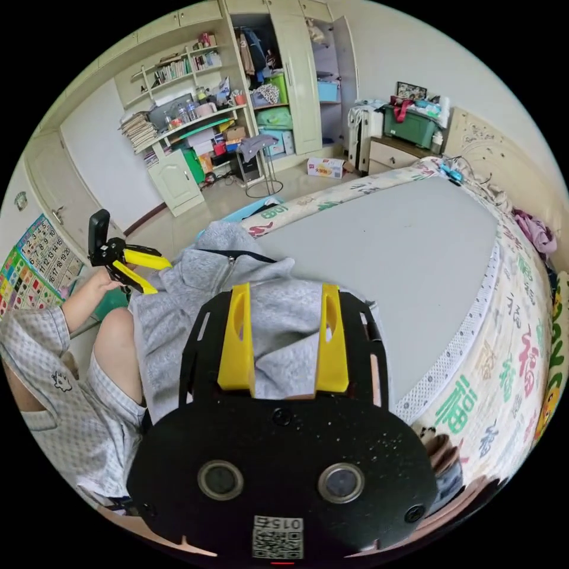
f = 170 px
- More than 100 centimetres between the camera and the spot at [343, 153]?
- Yes
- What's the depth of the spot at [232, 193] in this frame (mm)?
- 1879 millimetres
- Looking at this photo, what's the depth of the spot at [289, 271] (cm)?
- 34.2 centimetres
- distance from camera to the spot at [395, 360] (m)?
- 0.227 metres
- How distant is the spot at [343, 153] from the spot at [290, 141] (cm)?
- 102.3 centimetres
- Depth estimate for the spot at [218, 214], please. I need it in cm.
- 169.3 centimetres
